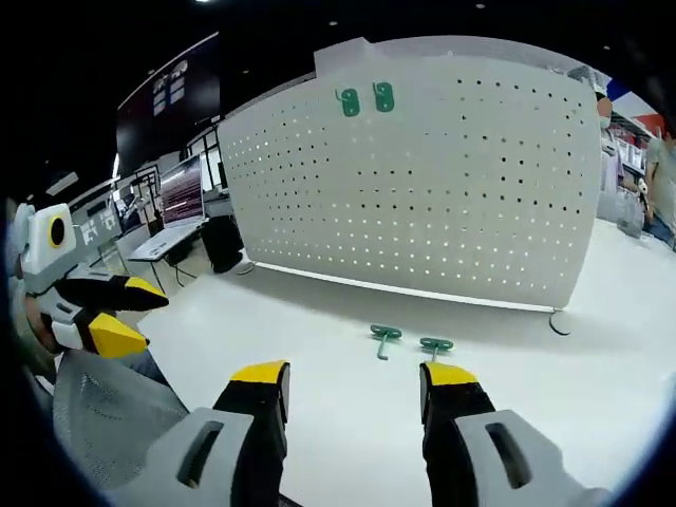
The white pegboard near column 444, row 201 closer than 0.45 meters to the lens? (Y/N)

Y

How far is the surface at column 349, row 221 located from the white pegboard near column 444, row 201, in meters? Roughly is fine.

~0.15 meters

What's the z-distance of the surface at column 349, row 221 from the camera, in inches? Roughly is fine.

~14 inches

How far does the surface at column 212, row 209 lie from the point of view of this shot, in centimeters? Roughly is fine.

~250 centimeters

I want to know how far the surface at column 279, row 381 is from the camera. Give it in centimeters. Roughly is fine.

~8 centimeters

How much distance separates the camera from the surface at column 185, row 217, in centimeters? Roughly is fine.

~65 centimeters

